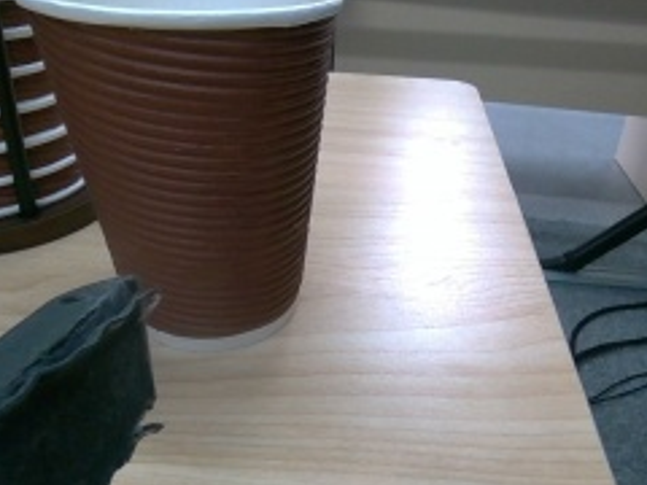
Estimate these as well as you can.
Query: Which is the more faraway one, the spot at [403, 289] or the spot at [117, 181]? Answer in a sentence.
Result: My answer is the spot at [403, 289].
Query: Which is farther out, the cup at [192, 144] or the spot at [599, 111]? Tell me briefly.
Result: Probably the spot at [599, 111].
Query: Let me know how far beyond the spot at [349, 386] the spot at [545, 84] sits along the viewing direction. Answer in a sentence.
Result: The gap is 1441 mm.
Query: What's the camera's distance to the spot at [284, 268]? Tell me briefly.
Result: 194 mm, roughly.
